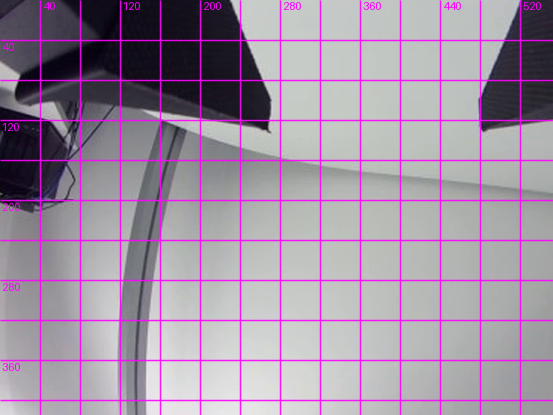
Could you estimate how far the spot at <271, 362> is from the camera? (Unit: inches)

The depth is 30.5 inches.

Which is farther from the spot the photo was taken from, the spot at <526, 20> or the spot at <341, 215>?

The spot at <341, 215> is farther.

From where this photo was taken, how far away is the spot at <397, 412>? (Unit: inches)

25.2 inches, roughly.

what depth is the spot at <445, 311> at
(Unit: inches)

I'd say 25.9 inches.

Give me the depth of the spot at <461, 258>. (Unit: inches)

About 26.4 inches from the camera.

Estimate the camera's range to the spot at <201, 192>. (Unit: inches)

37.9 inches or so.

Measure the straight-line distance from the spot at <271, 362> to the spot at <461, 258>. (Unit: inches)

The distance is about 20.1 inches.

